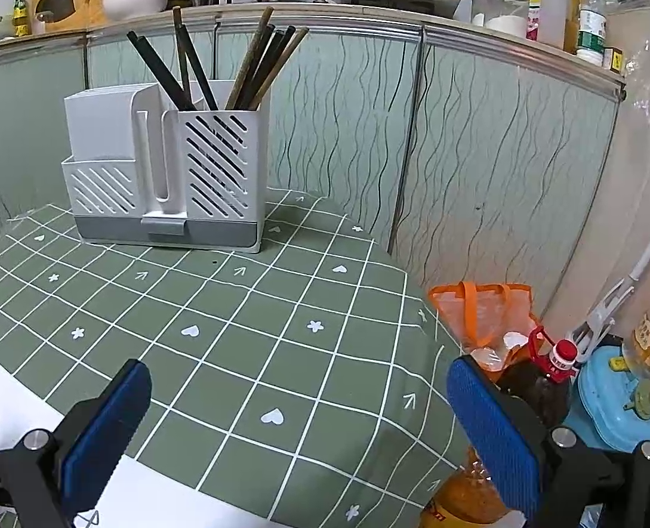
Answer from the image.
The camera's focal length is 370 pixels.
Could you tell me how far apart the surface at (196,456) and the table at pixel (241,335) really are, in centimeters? 11.7cm
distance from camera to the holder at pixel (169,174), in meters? 0.354m
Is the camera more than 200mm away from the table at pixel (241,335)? yes
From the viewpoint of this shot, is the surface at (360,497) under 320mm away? yes
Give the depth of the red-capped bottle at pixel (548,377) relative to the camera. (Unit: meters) 0.503m
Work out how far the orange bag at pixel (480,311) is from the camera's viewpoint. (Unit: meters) 0.691m
